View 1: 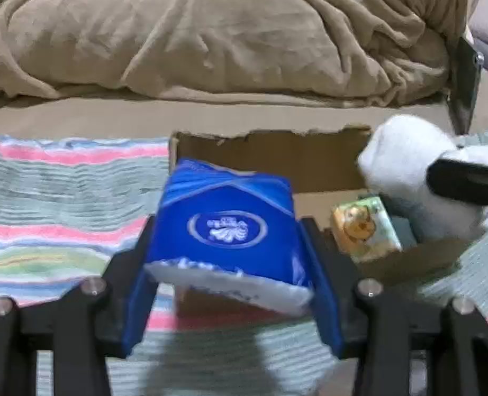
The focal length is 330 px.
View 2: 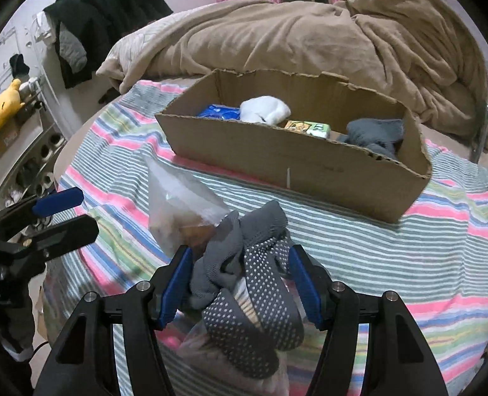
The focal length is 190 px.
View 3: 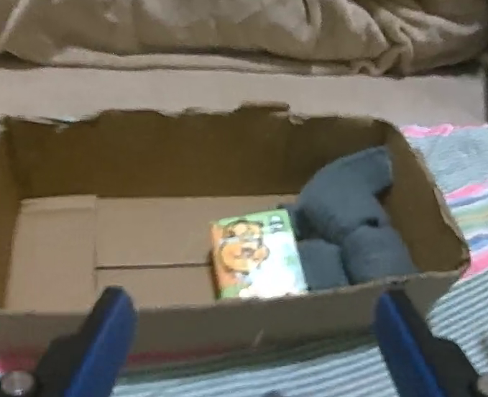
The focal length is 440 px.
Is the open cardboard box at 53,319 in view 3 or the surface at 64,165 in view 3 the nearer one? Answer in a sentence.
Pretty sure it's the open cardboard box at 53,319 in view 3.
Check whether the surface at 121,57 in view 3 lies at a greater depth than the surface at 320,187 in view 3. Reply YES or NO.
YES
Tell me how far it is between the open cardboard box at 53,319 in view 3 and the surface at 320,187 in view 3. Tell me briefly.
I'd say 17.4 cm.
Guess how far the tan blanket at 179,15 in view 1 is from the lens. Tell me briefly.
Maybe 38.3 cm.
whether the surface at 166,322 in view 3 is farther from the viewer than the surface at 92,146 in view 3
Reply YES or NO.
NO
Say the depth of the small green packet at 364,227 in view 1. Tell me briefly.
24.2 cm from the camera.
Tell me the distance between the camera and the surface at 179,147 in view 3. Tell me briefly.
About 27.0 cm.
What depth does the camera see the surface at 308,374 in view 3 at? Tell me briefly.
22.5 cm, roughly.
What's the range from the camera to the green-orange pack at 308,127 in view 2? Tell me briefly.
Estimated at 17.3 cm.
